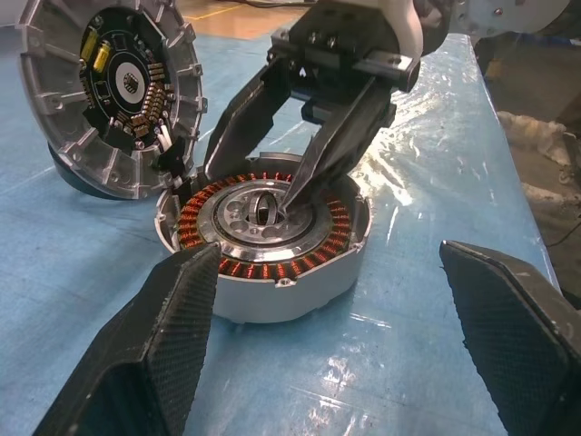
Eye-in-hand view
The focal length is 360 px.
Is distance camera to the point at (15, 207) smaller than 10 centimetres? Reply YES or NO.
NO
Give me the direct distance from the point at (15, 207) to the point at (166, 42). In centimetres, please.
Straight line: 12.8 centimetres.
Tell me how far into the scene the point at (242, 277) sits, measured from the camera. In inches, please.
The depth is 5.0 inches.
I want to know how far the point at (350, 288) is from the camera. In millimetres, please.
The depth is 161 millimetres.
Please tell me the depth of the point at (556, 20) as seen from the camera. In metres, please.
I'd say 0.208 metres.
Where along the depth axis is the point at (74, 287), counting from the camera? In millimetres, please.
Its depth is about 152 millimetres.
